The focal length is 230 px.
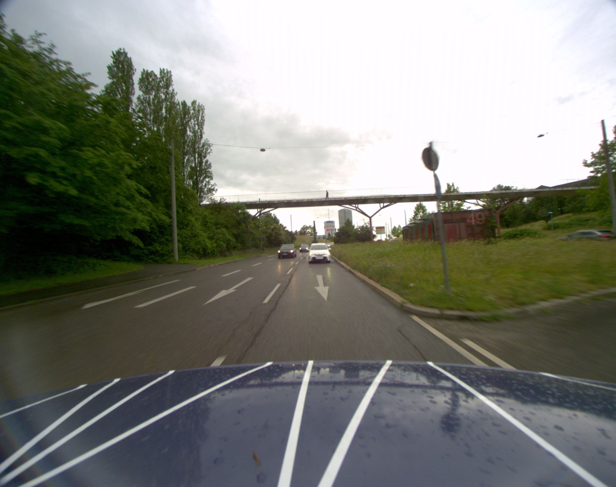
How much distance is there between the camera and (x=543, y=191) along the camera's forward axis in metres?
33.7

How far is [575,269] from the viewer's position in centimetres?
722

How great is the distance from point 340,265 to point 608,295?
12.0 meters

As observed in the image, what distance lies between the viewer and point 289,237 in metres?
65.1

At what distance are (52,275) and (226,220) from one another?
18.0 meters

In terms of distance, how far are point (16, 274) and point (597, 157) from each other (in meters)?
46.3

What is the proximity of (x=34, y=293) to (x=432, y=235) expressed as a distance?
22.7 metres

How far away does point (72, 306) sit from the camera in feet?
23.8

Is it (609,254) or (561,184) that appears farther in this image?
(561,184)

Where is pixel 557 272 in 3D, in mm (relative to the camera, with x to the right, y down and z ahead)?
(8191, 949, 7473)

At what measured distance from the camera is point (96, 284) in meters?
10.7

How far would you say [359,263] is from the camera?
12.8 meters

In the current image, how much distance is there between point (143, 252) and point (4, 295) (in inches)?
491

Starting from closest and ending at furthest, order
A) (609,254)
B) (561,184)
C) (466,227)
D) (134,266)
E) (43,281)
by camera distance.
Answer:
(609,254) < (43,281) < (134,266) < (466,227) < (561,184)

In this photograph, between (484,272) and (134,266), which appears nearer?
(484,272)

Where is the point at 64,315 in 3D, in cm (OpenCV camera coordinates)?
(-639, 190, 619)

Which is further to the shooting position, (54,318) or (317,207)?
(317,207)

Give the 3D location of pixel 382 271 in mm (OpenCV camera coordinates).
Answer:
(2744, 1014, 8463)

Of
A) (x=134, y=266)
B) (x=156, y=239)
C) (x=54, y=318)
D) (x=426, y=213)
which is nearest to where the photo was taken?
(x=54, y=318)

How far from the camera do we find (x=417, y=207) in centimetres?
7030

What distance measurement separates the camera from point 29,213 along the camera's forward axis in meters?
8.26

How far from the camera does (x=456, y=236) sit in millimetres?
17652

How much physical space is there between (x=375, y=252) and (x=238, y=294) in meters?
11.1
